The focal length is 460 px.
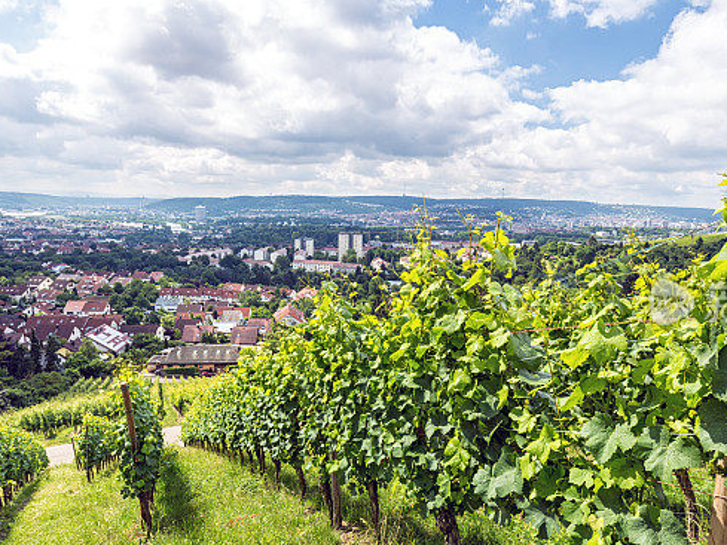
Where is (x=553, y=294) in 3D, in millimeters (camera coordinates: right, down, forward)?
(2361, 303, 5513)

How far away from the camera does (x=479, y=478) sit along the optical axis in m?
3.07

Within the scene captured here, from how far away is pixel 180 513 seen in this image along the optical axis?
24.7 ft

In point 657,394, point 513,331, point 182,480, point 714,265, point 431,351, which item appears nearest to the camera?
point 714,265

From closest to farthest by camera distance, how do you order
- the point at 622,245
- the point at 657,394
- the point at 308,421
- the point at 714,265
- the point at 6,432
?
the point at 714,265 < the point at 657,394 < the point at 622,245 < the point at 308,421 < the point at 6,432

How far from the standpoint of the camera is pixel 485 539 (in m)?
4.29

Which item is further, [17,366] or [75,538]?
[17,366]

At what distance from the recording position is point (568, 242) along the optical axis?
6.78m

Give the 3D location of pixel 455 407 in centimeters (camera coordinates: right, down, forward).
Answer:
(70, 102, 331)

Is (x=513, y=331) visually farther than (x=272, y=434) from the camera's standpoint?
No

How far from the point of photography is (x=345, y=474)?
4.84 meters

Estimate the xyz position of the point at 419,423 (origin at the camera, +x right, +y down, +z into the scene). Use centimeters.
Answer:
(51, 136, 393)

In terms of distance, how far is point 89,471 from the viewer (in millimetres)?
15971

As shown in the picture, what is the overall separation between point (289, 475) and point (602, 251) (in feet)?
23.8

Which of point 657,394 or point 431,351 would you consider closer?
point 657,394

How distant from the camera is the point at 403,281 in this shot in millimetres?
4216

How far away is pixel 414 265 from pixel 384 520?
3095 millimetres

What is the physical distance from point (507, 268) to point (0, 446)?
15299 mm

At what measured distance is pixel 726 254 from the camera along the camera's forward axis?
161 cm

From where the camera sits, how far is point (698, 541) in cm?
360

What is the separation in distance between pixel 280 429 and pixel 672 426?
5.88 m

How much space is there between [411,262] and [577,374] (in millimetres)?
1585

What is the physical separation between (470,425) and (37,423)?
42.2 meters
